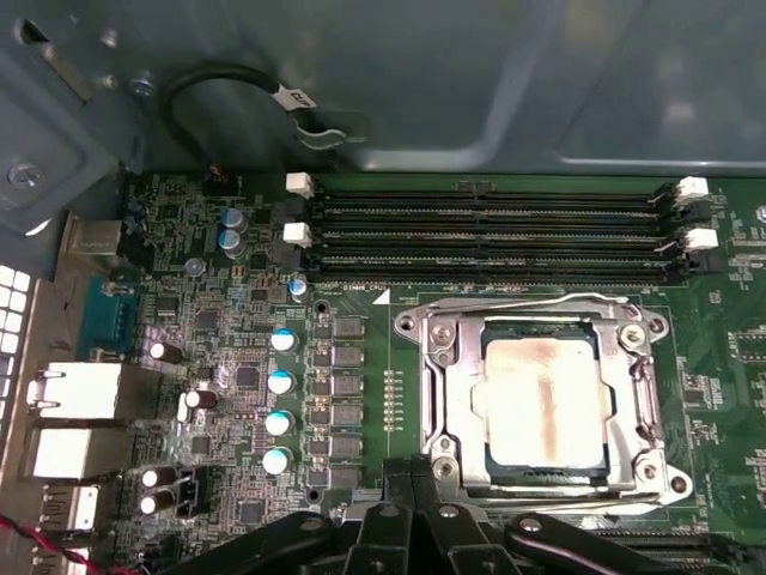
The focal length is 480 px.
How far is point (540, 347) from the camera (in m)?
0.168
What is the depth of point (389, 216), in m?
0.185
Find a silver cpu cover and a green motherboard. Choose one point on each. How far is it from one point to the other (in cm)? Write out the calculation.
Silver cpu cover: at (541, 410), depth: about 16.2 cm
Green motherboard: at (222, 314), depth: about 17.9 cm
Gap across the image: about 11.9 cm
Depth gap = 17.9 - 16.2 = 1.7 cm
Straight-line distance = sqrt(gap across the image^2 + depth gap^2) = sqrt(11.9^2 + 1.7^2) = 12.0 cm
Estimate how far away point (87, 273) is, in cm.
16.8
